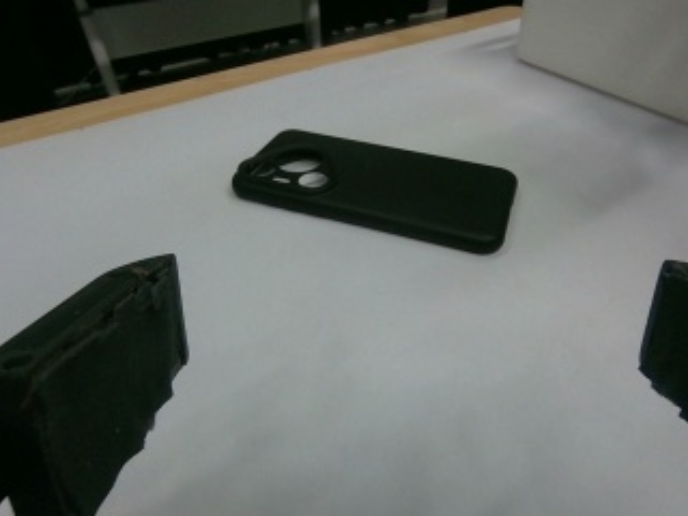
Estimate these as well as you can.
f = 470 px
> Distance of the phone @ column 385, row 188 from the lens?
Approximately 0.274 meters.
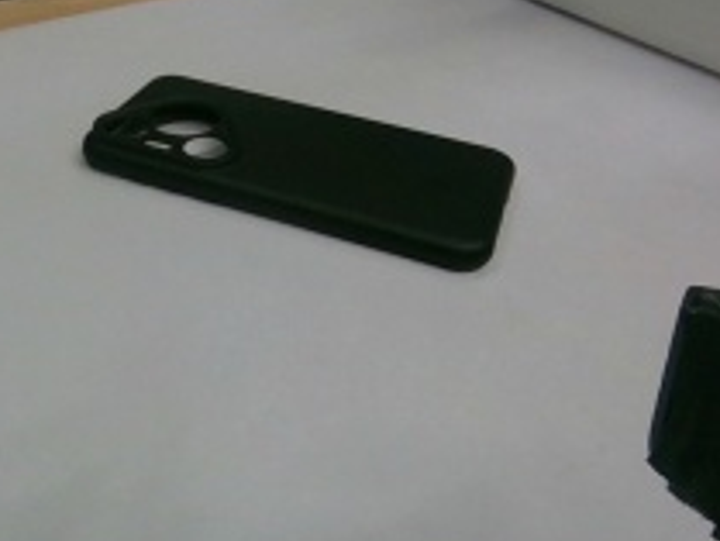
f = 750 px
> Distance of the black phone case @ column 315, row 170 from the lens?
Approximately 0.293 meters.
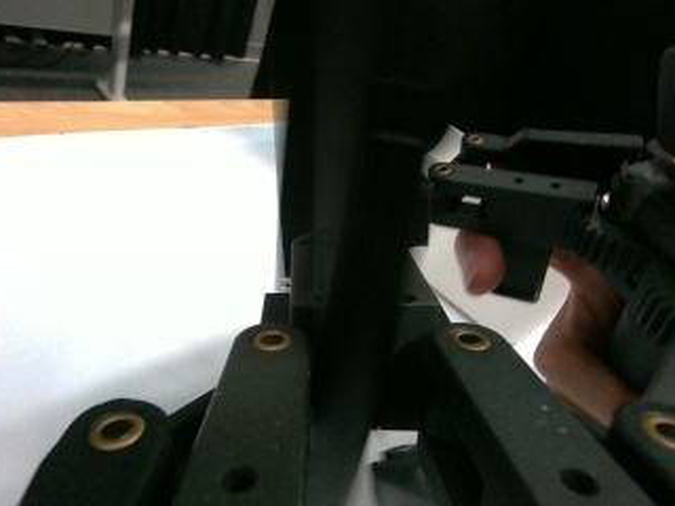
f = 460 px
> Distance of the phone @ column 351, row 211 from the lens?
Approximately 0.062 meters.
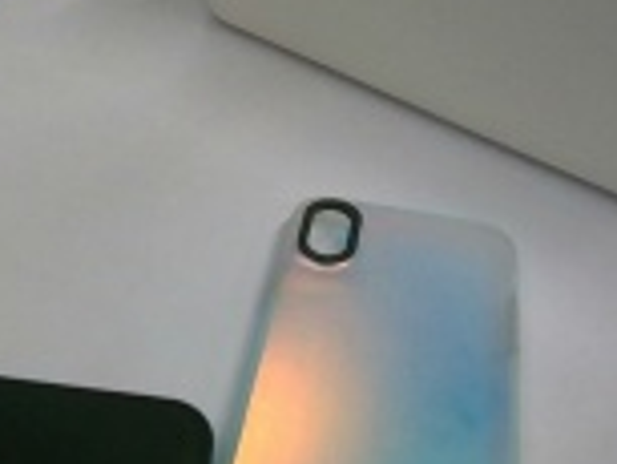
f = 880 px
> Distance of pixel column 272, row 385 from the lens?
Approximately 0.257 meters.
